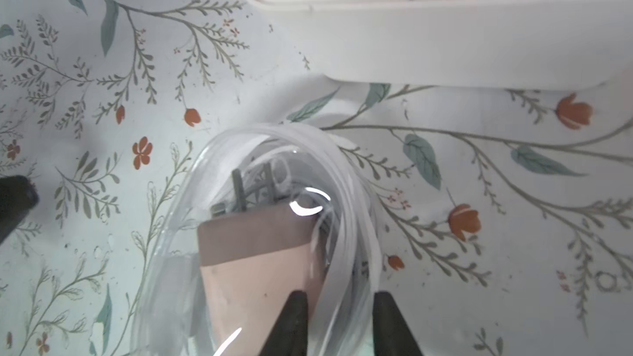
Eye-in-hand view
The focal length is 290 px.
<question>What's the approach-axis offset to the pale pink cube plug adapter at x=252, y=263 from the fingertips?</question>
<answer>0.9cm</answer>
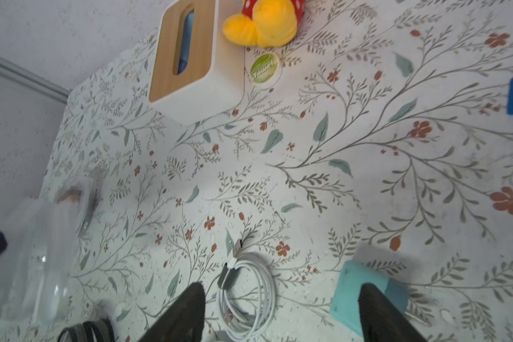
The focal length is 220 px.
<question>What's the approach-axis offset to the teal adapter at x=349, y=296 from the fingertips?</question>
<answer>4.5cm</answer>
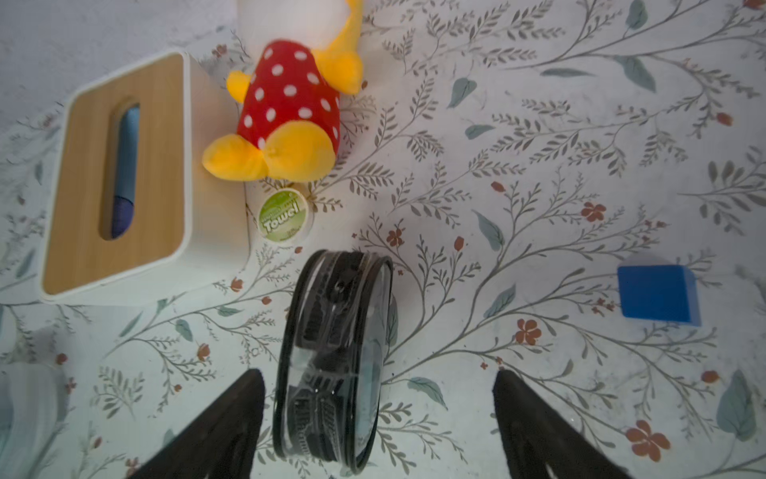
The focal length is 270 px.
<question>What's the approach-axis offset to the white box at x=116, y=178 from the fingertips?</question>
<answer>14.1cm</answer>
